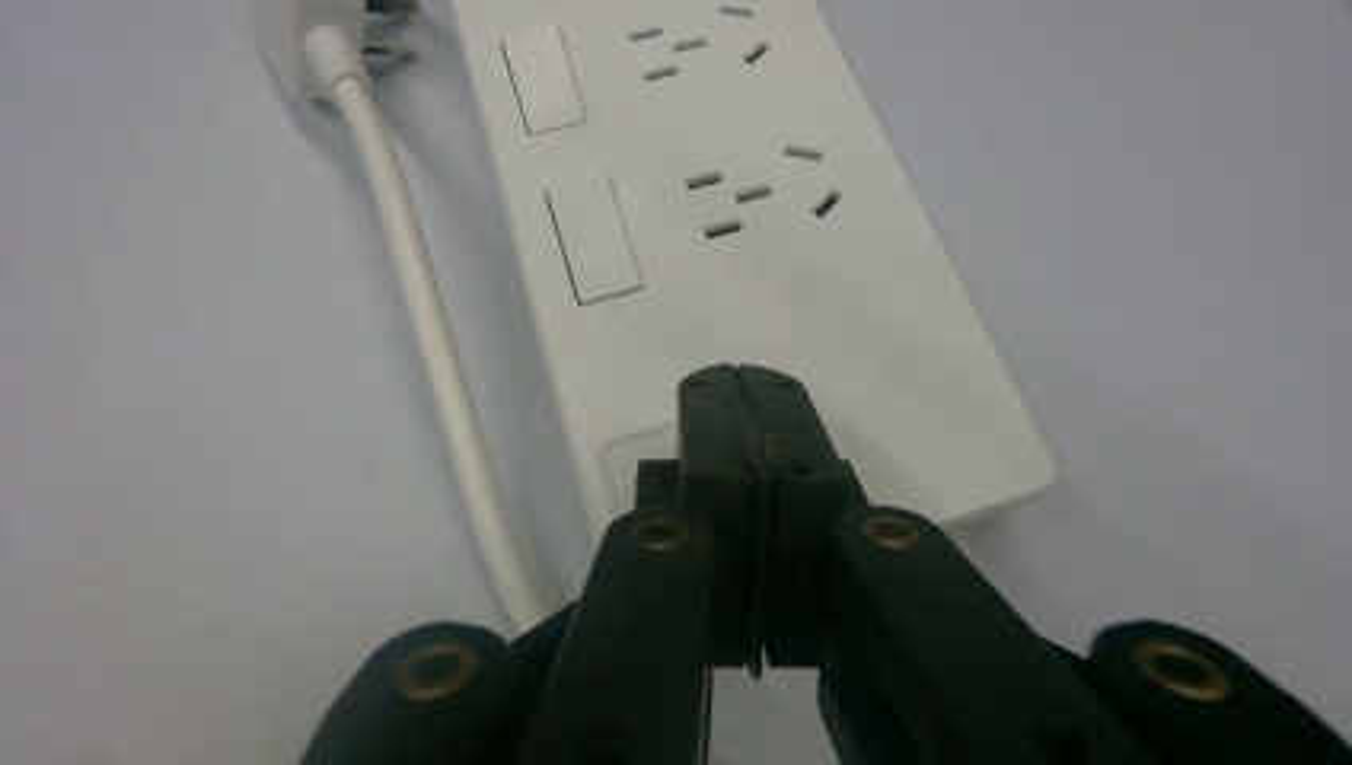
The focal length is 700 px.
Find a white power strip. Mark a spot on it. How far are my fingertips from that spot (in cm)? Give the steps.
Where the fingertips would meet: at (729, 422), depth ≈ 11.2 cm
White power strip: at (725, 234), depth ≈ 14.4 cm
Ahead = object depth − fingertip depth = 14.4 − 11.2 = 3.2 cm
Right of the fingertips ≈ 0.2 cm
Down from the fingertips ≈ -3.7 cm
Straight-line distance = √(ahead² + right² + down²) = √(3.2² + 0.2² + (-3.7)²) = 4.9 cm
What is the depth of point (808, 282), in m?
0.140
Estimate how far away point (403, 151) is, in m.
0.184
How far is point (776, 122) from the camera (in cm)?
15.5
